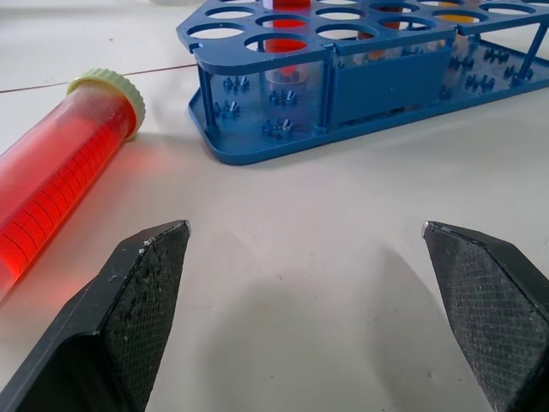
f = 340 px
Judging by eye, the spot at pixel 377,349 is 3.6 inches from the camera.
The estimated depth of the spot at pixel 111,299 from the camera is 2.4 inches.
Relative to the camera, the spot at pixel 52,288 sits at a depth of 4.3 inches.
The spot at pixel 145,312 is at a depth of 2.7 inches.
The camera is separated from the spot at pixel 398,392 by 3.3 inches.
The distance from the camera to the spot at pixel 310,20 minus the distance to the spot at pixel 121,285 comes out to 4.4 inches.
